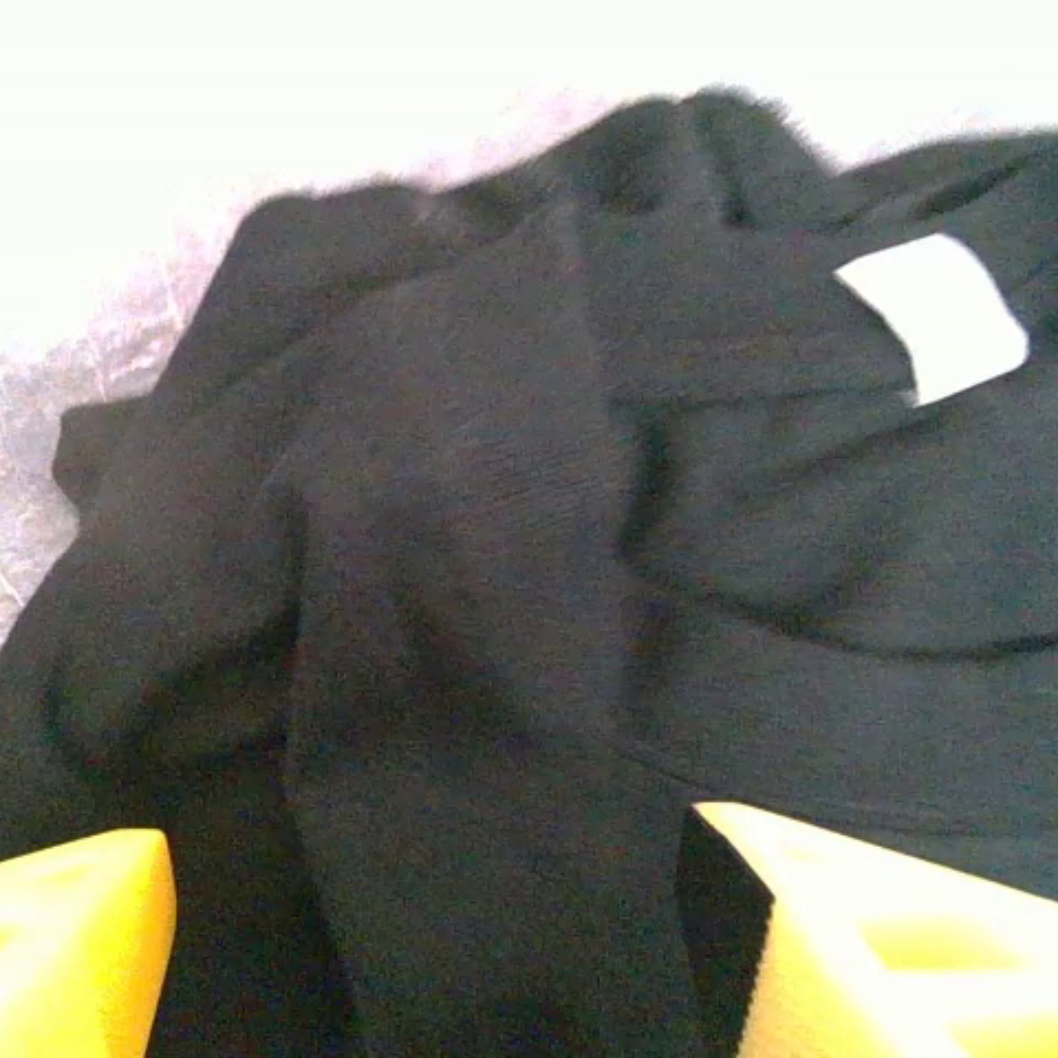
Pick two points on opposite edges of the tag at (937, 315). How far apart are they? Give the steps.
Physical size ≈ 2.7 cm
Endpoints: (898, 246), (977, 384)
Size in pixels = √((977 - 898)² + (384 - 246)²) = 159 px
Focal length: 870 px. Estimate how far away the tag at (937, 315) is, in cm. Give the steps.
Depth = focal length · physical size / size in pixels = 870 · 2.7 / 159 = 14.8 cm
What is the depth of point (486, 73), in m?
0.18
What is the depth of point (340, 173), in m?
0.17
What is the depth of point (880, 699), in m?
0.12
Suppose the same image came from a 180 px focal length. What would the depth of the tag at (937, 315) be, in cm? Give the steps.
Depth = focal length · physical size / size in pixels = 180 · 2.7 / 159 = 3.1 cm
